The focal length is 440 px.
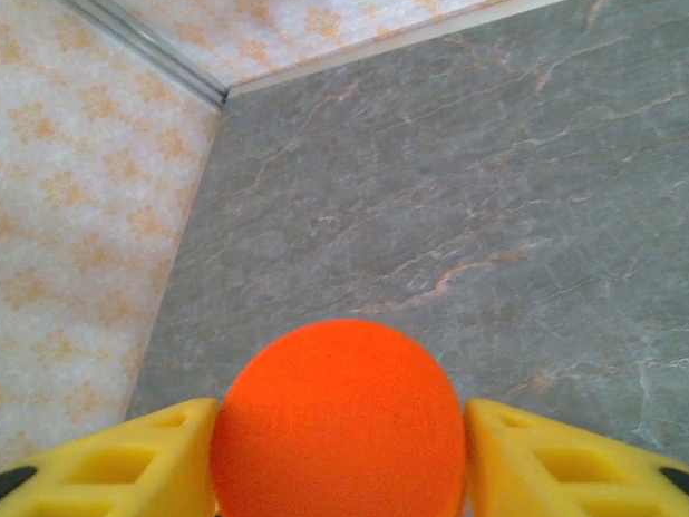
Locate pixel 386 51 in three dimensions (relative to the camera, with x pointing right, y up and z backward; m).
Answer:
(0.051, 0.251, -0.525)

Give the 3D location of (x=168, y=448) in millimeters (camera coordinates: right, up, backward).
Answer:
(-28, -30, -69)

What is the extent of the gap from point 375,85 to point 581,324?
35.5cm

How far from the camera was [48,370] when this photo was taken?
2.004 ft

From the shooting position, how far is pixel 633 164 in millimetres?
320

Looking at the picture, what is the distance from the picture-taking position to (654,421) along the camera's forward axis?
0.268 meters

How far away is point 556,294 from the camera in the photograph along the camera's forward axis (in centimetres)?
32.5

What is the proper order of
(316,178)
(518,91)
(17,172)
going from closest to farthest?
(518,91)
(316,178)
(17,172)

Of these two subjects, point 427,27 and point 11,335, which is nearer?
point 427,27

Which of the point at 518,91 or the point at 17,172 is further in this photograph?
the point at 17,172

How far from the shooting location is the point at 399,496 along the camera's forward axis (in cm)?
7.4

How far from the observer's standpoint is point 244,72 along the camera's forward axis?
71.3 cm

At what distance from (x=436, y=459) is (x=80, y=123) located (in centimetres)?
71.7

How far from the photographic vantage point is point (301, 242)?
1.671 feet

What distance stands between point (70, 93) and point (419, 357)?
711 millimetres

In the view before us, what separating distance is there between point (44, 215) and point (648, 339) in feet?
2.291

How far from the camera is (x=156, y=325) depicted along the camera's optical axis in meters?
0.645

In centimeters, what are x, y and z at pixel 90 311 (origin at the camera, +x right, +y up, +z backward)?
(-38.1, -7.9, -65.0)

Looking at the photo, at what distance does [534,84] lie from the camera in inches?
15.35

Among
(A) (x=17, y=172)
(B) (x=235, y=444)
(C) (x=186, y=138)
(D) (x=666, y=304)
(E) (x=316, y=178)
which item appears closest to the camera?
(B) (x=235, y=444)

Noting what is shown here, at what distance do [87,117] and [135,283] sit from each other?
25.9cm

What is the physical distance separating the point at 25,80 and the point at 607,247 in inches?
27.71

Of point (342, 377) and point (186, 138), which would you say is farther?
point (186, 138)
